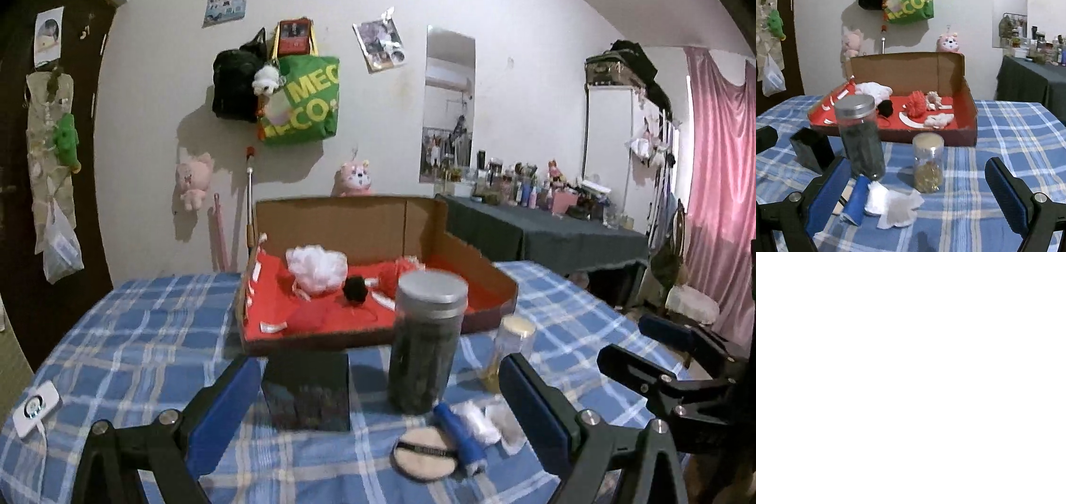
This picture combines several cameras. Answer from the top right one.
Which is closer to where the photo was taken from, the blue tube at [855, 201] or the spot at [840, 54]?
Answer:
the blue tube at [855, 201]
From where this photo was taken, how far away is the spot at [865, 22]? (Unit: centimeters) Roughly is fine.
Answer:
around 124 cm
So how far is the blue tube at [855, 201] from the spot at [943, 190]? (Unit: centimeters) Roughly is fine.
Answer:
around 12 cm
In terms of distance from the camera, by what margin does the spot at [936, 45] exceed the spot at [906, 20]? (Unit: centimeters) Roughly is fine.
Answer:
around 18 cm
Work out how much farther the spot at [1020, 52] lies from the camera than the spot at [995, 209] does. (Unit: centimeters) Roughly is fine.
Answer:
around 86 cm
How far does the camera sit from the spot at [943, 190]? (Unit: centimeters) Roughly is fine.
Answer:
around 25 cm
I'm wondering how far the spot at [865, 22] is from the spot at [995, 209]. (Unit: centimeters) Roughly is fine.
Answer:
around 146 cm
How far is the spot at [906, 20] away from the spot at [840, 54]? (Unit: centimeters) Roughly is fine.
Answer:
around 68 cm
